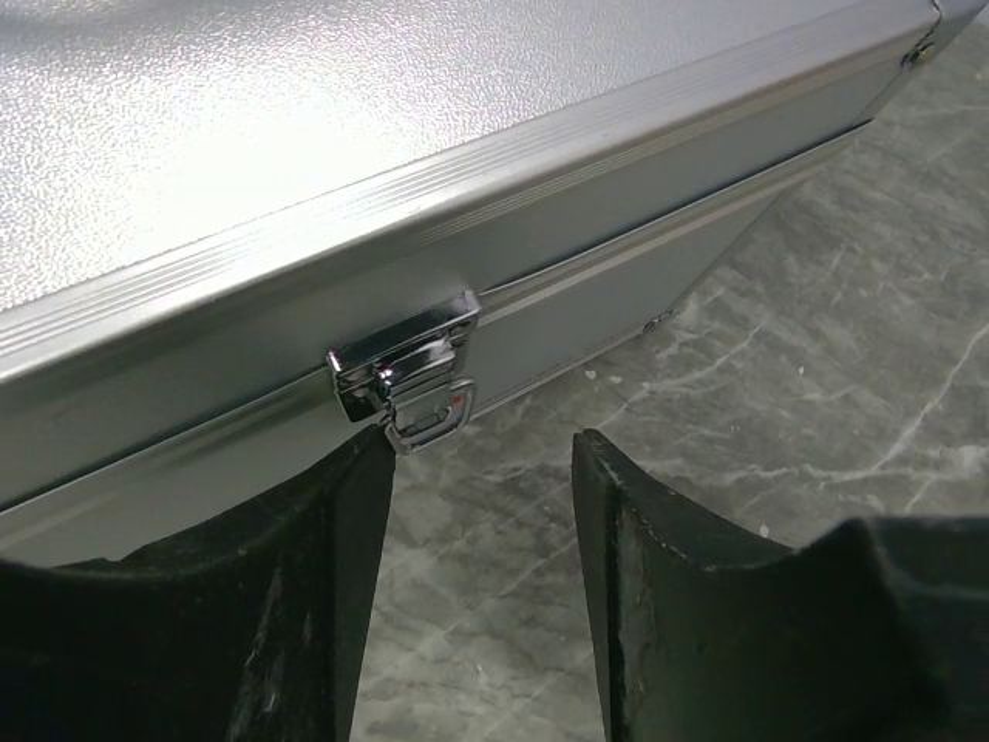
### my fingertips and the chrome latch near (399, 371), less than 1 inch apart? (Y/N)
N

